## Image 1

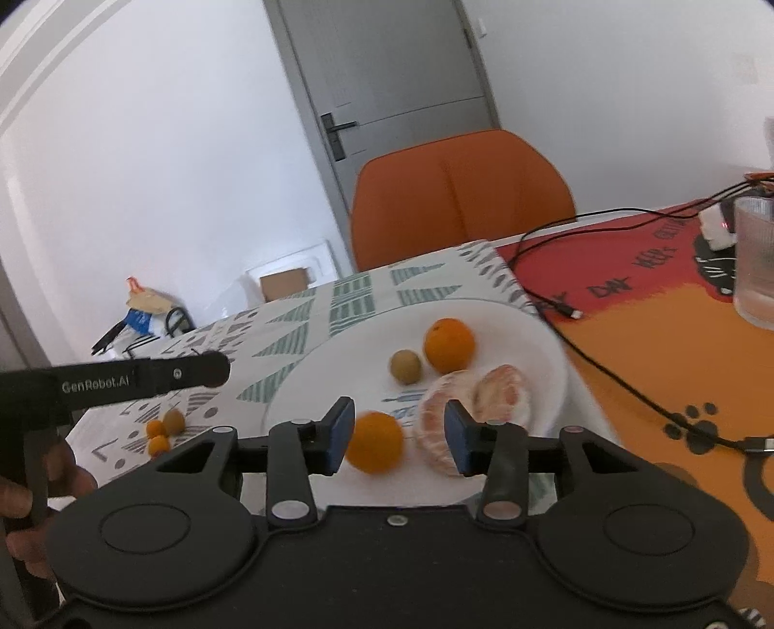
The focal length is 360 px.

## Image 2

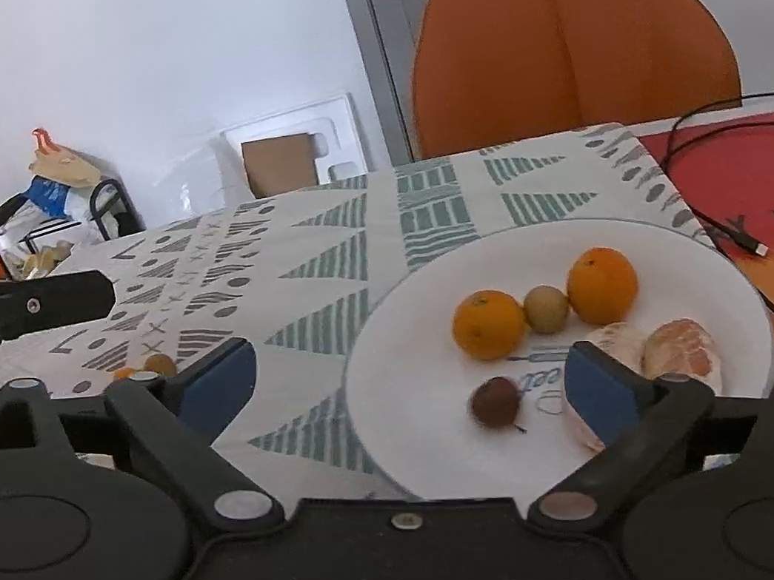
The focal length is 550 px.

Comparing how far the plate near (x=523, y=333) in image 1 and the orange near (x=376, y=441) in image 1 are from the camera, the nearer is the orange.
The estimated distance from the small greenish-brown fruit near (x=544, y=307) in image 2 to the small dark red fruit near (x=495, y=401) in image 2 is 7cm.
